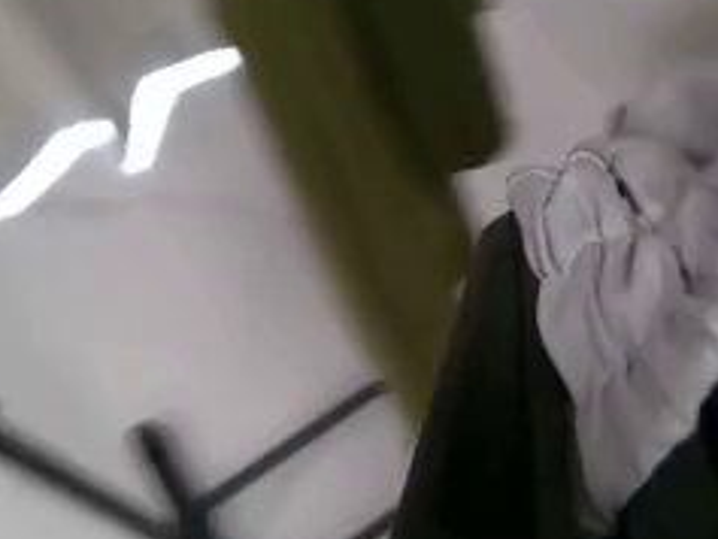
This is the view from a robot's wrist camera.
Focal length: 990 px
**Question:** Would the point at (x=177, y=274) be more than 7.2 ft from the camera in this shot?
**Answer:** No

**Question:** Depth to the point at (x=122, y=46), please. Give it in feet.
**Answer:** 5 ft

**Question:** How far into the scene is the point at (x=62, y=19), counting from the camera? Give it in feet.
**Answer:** 4 ft

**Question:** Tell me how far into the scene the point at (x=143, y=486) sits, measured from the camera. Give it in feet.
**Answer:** 4 ft

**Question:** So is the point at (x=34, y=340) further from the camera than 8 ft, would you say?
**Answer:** No

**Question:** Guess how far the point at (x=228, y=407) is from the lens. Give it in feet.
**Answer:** 4 ft

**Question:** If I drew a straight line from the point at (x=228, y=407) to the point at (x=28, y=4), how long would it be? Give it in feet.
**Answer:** 2 ft

